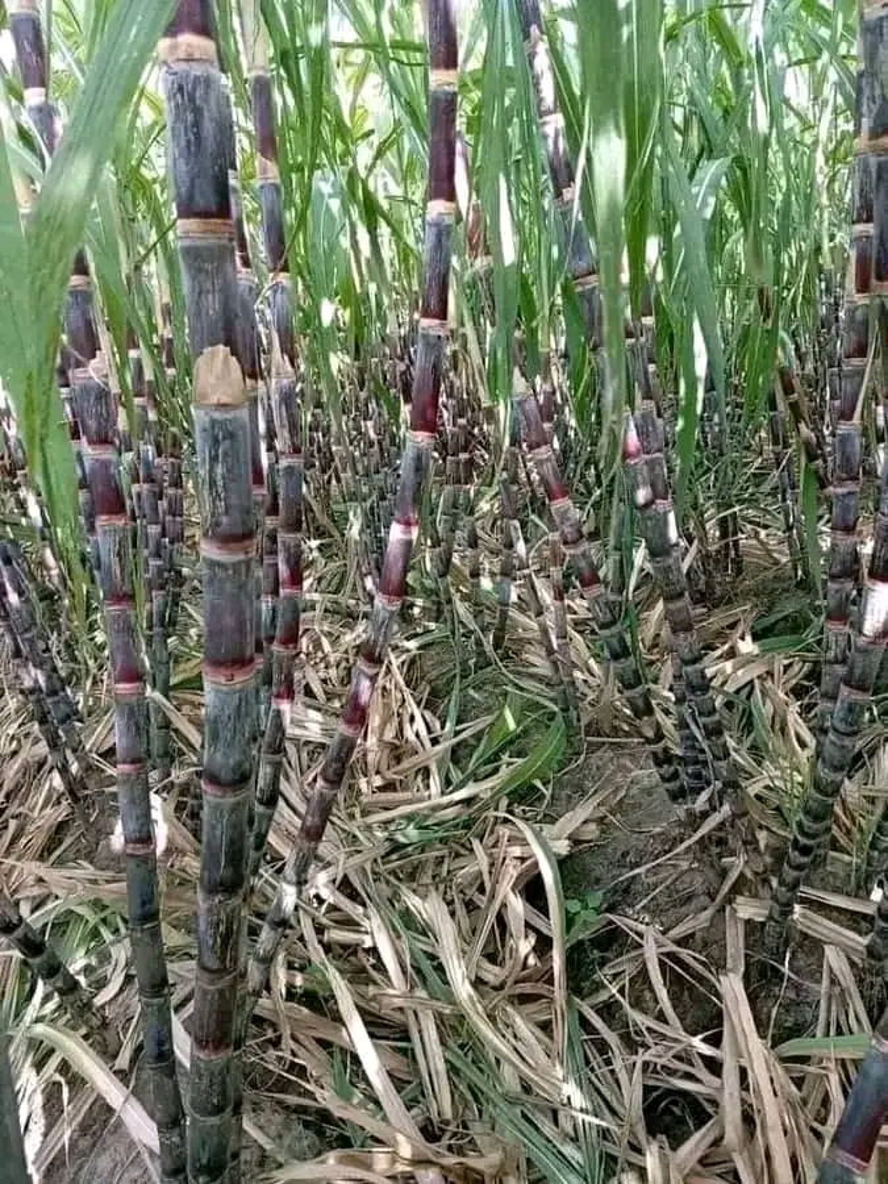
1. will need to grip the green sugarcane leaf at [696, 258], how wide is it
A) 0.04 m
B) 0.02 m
A
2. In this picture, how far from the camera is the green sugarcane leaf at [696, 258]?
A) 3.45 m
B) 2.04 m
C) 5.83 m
B
